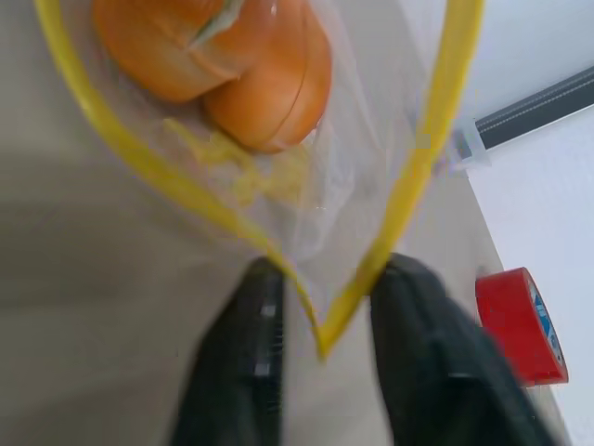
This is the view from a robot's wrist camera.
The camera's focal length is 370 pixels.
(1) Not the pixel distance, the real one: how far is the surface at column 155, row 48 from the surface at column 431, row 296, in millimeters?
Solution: 83 mm.
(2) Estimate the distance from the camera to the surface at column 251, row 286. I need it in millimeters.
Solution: 77 mm.
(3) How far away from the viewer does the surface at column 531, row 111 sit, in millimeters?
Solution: 676 mm.
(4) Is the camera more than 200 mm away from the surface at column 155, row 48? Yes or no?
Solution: No.
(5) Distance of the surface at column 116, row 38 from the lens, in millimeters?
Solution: 87 mm.
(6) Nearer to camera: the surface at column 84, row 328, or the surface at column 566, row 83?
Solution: The surface at column 84, row 328.
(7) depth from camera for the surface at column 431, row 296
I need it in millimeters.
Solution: 72 mm.
